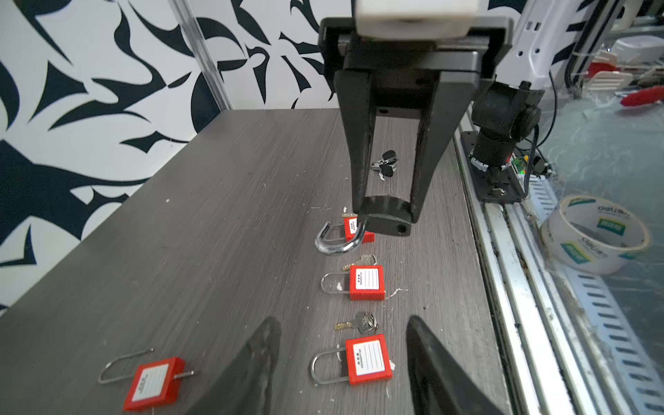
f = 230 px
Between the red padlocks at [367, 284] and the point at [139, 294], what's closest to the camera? the red padlocks at [367, 284]
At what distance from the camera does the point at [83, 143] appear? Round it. 47 cm
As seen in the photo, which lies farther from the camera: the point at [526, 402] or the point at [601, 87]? the point at [601, 87]
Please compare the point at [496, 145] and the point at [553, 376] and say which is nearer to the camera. the point at [553, 376]
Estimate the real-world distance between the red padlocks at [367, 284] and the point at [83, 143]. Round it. 62 cm
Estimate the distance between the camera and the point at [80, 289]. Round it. 37 cm
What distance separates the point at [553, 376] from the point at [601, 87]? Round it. 70 cm
